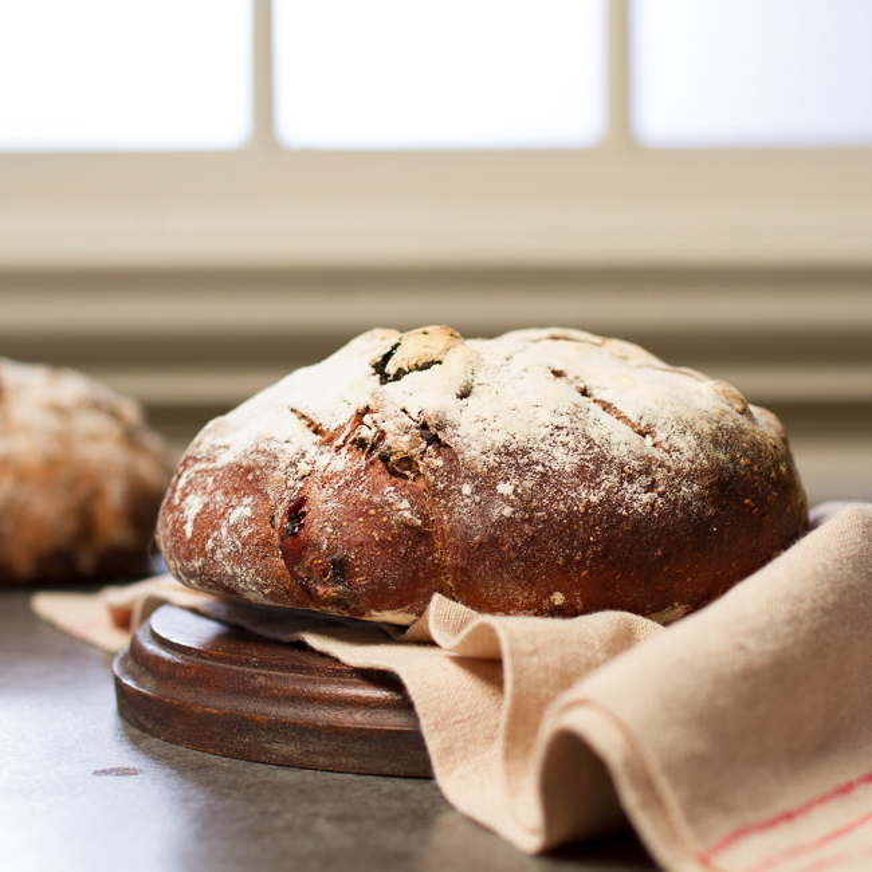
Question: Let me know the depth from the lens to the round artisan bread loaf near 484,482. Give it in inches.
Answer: 20.4 inches from the camera.

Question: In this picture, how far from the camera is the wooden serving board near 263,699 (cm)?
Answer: Looks like 51.4 centimeters.

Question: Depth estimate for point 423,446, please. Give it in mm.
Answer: Estimated at 529 millimeters.

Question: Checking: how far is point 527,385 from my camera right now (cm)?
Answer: Approximately 54.8 centimeters.

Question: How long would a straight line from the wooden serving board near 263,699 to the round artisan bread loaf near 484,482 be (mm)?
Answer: ~102 millimeters

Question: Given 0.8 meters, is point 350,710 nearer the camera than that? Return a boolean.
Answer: True

